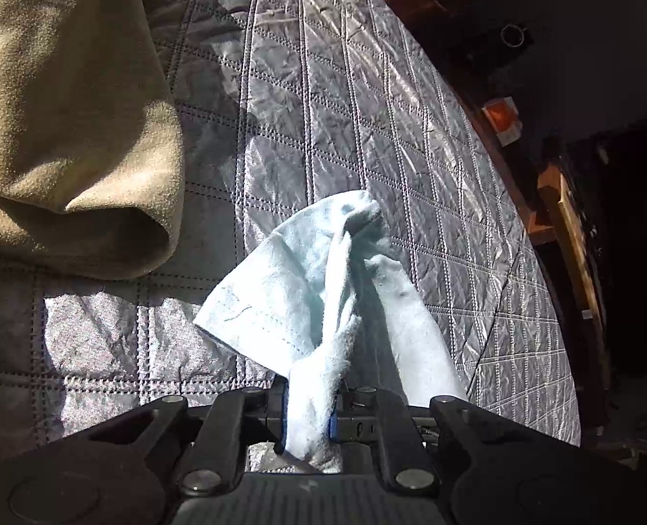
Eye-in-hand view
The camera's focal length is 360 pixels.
<question>The spot at pixel (x=253, y=414) closer than 20 cm to the lens? Reply YES or NO.</question>
<answer>YES</answer>
<question>is the tan garment at pixel (x=42, y=128) closer than 21 cm to the camera
Reply YES or NO.</question>
<answer>YES</answer>
<question>The spot at pixel (x=572, y=264) and the tan garment at pixel (x=42, y=128): distance?</question>
<answer>around 111.7 cm</answer>
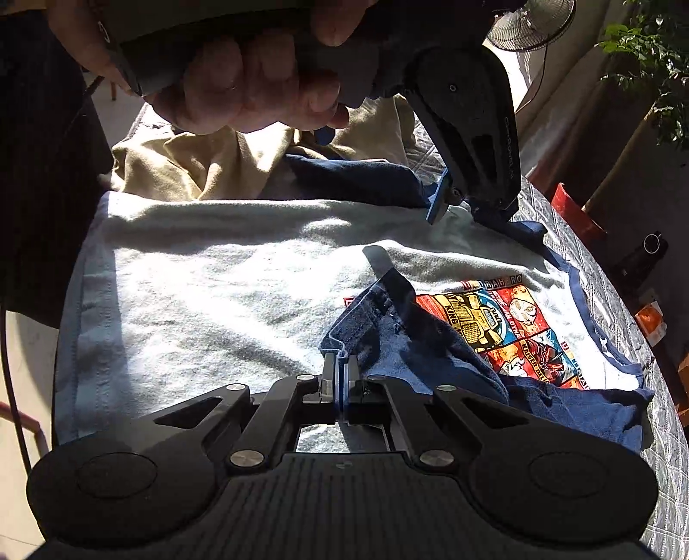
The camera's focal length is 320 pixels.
<question>The spot at pixel (x=294, y=114) closer than 20 cm to the lens? Reply YES or NO.</question>
<answer>YES</answer>
<question>is the spot at pixel (x=172, y=363) closer than 20 cm to the camera
Reply YES or NO.</question>
<answer>YES</answer>
<question>The spot at pixel (x=217, y=325) and the spot at pixel (x=520, y=83): distance?</question>
<answer>around 125.1 cm</answer>
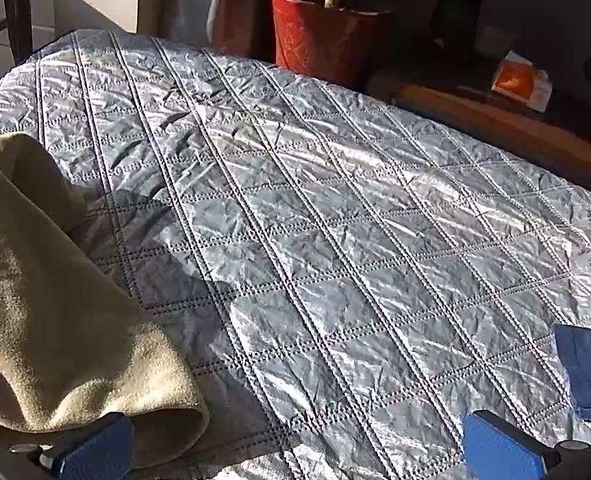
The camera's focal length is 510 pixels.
<question>The spot at pixel (x=481, y=460) closer than 24 cm to the lens? Reply YES or NO.</question>
<answer>YES</answer>
<question>is the spot at pixel (x=77, y=25) closer than 70 cm to the camera
Reply YES or NO.</question>
<answer>NO</answer>
<question>The spot at pixel (x=77, y=25) and the spot at pixel (x=560, y=291): distance?</question>
<answer>around 117.8 cm</answer>
